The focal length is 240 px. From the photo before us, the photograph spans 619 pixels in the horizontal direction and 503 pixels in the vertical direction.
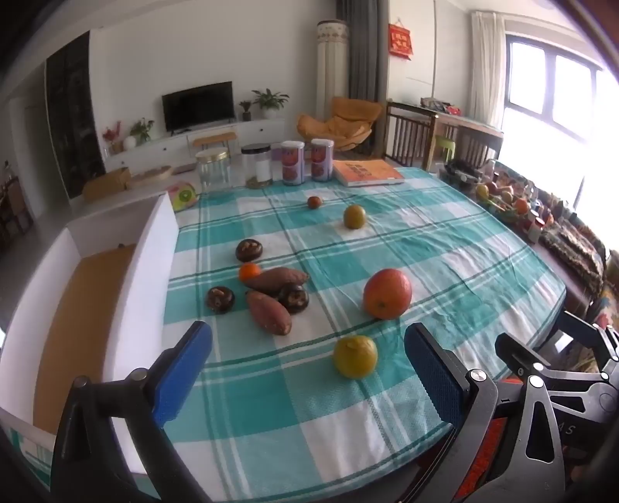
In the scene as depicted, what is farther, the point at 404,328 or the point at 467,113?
the point at 467,113

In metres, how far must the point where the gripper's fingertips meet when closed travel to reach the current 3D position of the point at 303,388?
0.161

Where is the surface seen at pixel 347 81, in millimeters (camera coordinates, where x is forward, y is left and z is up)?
(2275, -495, 2098)

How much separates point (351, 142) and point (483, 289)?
1805 millimetres

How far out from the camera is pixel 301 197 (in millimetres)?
599

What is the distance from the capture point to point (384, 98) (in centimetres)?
206.4

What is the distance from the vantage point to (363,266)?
1.320ft

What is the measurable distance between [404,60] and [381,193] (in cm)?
245.5

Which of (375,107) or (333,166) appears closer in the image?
(333,166)

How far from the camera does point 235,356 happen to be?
273 millimetres

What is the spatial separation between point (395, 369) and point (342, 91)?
9.740 feet

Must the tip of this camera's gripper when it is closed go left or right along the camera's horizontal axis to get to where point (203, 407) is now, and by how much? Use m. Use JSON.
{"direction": "left", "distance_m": 0.118}

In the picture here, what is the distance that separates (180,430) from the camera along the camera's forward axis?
0.189 metres

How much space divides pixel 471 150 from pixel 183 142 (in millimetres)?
3701

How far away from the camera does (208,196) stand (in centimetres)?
61.7

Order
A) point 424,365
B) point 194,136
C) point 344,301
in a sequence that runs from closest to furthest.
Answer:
point 424,365, point 344,301, point 194,136

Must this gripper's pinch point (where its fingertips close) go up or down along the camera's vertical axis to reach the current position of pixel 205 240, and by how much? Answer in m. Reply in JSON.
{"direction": "up", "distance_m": 0.067}

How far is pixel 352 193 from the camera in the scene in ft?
2.045

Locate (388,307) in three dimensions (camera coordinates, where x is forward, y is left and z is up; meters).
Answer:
(0.285, -0.104, -0.064)

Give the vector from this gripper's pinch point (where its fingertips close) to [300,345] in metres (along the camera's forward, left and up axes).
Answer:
(0.158, 0.007, -0.078)

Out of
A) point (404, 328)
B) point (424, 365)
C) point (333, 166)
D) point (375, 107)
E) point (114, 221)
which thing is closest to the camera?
point (424, 365)

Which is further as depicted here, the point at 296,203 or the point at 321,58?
the point at 321,58

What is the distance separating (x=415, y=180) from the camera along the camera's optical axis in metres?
0.726

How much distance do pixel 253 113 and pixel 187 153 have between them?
92.6 centimetres

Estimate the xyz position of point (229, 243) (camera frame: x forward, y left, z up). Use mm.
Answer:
(454, 152, 26)

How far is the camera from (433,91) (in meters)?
2.114

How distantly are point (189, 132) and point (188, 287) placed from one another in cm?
271.4
